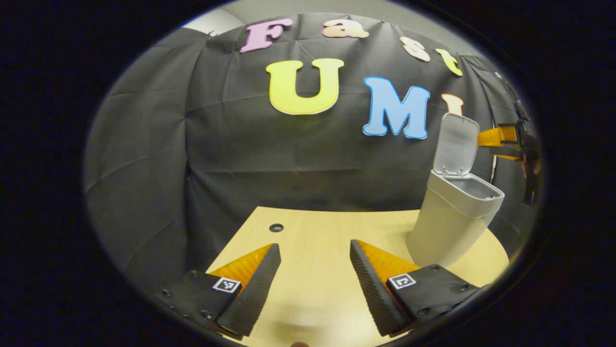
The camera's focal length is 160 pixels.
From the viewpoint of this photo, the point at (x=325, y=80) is 57 centimetres away.
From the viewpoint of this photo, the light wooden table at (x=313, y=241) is 52 centimetres away.
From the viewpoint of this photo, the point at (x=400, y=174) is 69 centimetres away.
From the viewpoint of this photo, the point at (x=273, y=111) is 63 centimetres away.
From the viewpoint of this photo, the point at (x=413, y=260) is 36 centimetres away.
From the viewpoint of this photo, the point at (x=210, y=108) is 63 centimetres away.
